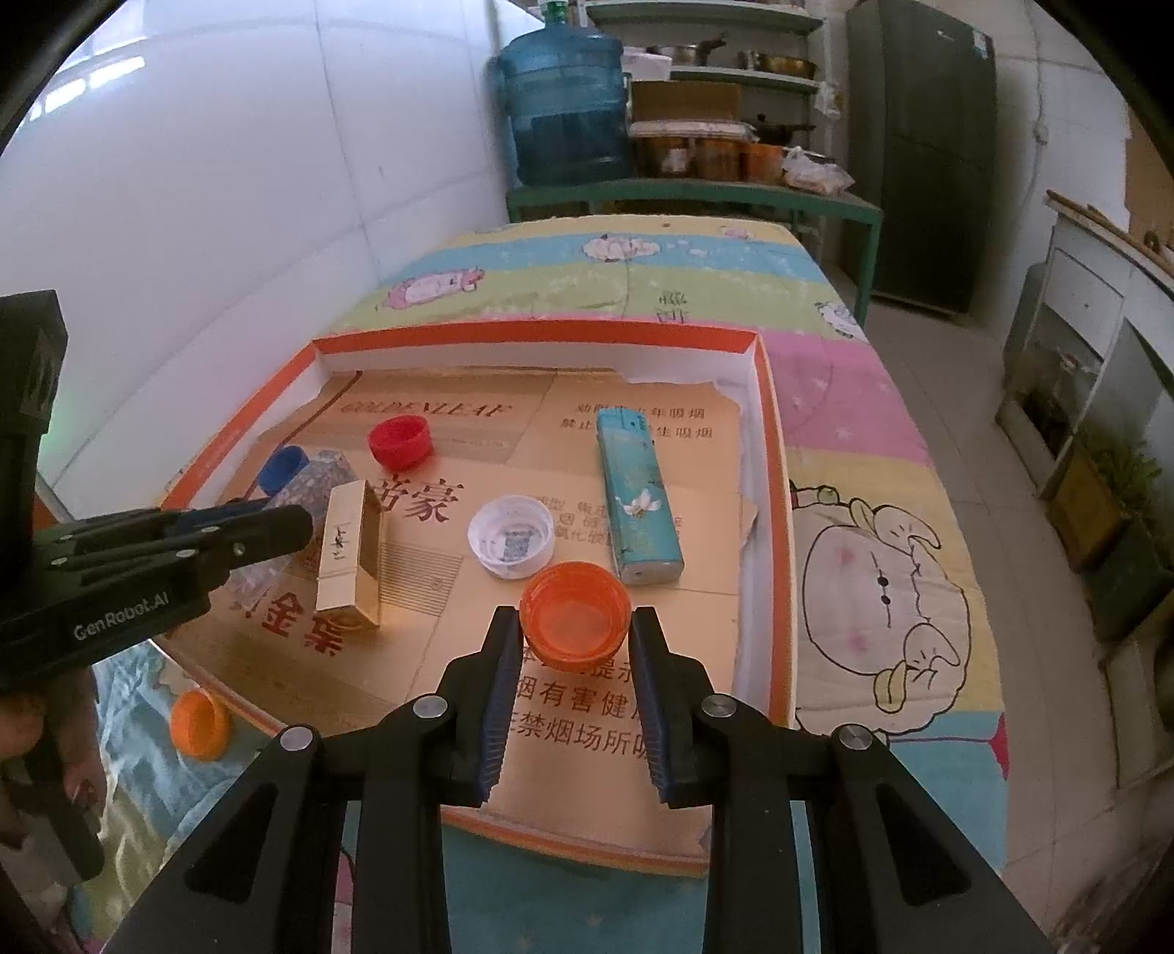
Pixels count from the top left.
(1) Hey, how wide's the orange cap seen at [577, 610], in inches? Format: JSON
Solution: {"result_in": 1.2}
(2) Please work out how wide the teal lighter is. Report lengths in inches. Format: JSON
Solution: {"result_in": 0.9}
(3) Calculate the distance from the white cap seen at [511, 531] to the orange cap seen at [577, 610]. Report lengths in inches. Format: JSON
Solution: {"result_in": 1.9}
